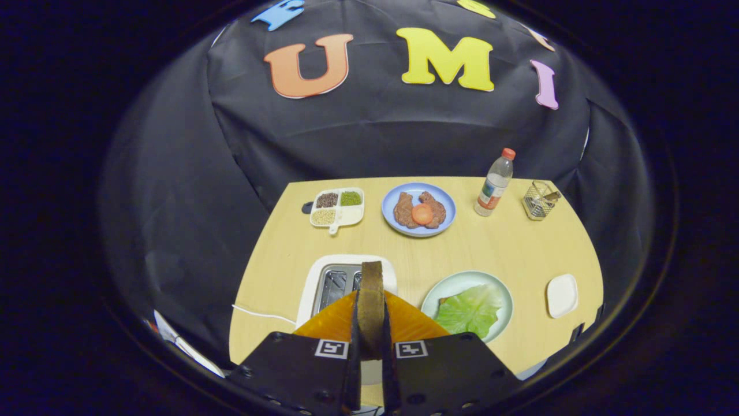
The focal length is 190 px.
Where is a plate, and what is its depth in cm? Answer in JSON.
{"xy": [459, 285], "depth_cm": 34.0}
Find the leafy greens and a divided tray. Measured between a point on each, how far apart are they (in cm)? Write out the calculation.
Leafy greens: at (469, 311), depth ≈ 28.5 cm
Divided tray: at (338, 208), depth ≈ 52.6 cm
Gap across the image ≈ 37.9 cm
Depth gap = 52.6 − 28.5 = 24.1 cm
Distance = √(gap across the image² + depth gap²) = √(37.9² + 24.1²) = 44.9 cm
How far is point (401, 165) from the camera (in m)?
0.73
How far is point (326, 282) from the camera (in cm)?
23.0
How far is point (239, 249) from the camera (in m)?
0.61
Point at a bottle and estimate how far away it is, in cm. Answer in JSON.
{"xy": [494, 183], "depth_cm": 40.0}
